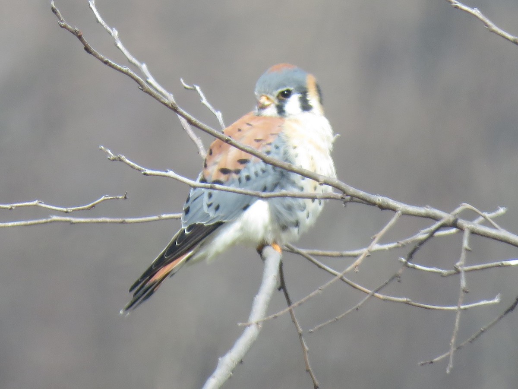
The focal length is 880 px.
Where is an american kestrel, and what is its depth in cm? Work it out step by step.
Location: (235, 167)
Opposite edges: (122, 312), (319, 88)
Size in pixels = √((319 − 122)² + (312 − 88)²) = 298 px
Physical size ≈ 22.7 cm
Distance from the camera = focal length × physical size ÷ size in pixels = 880 × 22.7 ÷ 298 = 67.0 cm
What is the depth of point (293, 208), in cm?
66.7
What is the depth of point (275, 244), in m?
0.675
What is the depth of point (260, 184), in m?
0.665
